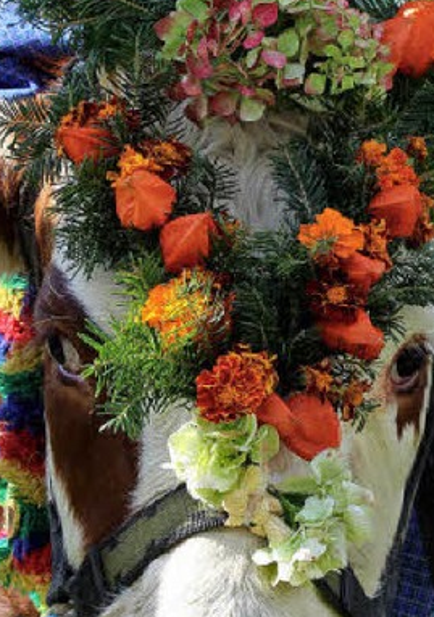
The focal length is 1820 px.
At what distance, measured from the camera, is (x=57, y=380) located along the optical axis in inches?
113

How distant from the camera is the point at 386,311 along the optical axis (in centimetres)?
265

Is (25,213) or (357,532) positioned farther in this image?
(25,213)

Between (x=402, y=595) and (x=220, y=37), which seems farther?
(x=402, y=595)

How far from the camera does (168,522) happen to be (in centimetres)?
253

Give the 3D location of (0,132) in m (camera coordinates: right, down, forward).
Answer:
(-0.34, -0.28, 2.90)

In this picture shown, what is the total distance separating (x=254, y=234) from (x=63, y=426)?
1.59 feet

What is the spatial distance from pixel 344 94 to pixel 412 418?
570 millimetres

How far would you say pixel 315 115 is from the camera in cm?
269

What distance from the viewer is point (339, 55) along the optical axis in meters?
2.60

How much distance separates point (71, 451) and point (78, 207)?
0.39m

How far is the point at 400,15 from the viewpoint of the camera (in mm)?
2713

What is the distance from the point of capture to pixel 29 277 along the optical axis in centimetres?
310

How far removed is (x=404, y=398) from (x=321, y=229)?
1.45 feet

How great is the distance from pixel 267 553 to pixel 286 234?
461mm

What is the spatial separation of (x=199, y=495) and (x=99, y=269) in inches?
16.9

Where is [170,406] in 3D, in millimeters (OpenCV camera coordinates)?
(-65, 138, 2566)

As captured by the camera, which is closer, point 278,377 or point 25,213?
point 278,377

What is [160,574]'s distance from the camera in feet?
8.16

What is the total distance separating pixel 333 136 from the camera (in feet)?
8.76

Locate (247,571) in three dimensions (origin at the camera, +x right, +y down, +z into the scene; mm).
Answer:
(41, 347, 2419)
